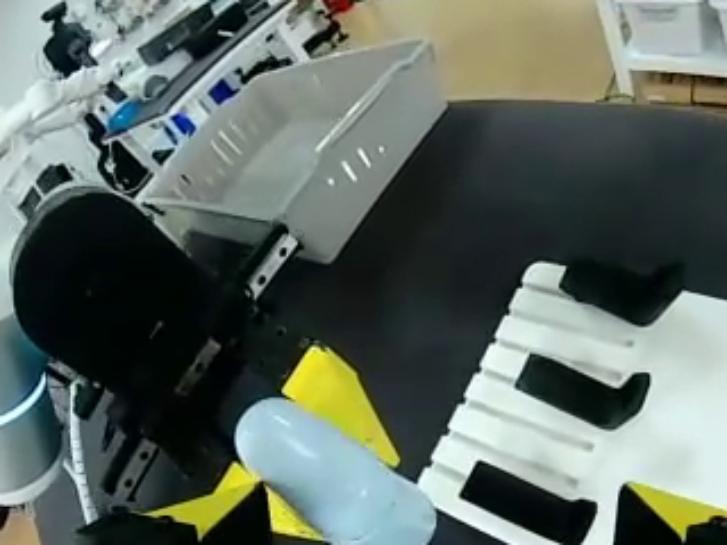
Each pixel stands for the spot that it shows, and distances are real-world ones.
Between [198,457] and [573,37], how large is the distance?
2.337 meters

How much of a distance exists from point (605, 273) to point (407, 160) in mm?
259

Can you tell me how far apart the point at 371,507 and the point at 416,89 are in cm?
40.2

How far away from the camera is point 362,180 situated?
1.354 feet

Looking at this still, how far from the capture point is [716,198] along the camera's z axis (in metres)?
0.244

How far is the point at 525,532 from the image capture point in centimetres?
19.3

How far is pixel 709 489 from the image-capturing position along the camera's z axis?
0.154m

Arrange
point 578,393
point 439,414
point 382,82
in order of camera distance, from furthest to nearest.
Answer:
point 382,82 → point 439,414 → point 578,393

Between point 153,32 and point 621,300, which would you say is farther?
point 153,32

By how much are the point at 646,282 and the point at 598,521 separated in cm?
11.8

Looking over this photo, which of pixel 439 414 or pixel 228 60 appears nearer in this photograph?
pixel 439 414

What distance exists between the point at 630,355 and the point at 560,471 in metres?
0.070

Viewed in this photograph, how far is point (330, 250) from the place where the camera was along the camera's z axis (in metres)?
0.405

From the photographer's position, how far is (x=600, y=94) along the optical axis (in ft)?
5.120

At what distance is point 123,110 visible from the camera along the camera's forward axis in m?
1.908

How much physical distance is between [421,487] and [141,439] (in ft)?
0.477

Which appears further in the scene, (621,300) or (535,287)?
(535,287)

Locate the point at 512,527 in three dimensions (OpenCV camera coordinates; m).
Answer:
(0.067, 0.122, 0.198)

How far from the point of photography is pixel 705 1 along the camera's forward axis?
1.017 meters

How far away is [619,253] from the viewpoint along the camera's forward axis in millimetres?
263

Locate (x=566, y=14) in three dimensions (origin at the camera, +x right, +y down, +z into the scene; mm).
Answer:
(978, -1388, 2094)

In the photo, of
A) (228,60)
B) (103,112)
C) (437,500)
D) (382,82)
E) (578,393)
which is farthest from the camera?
(103,112)

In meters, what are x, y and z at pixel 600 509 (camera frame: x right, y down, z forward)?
(0.104, 0.107, 0.178)
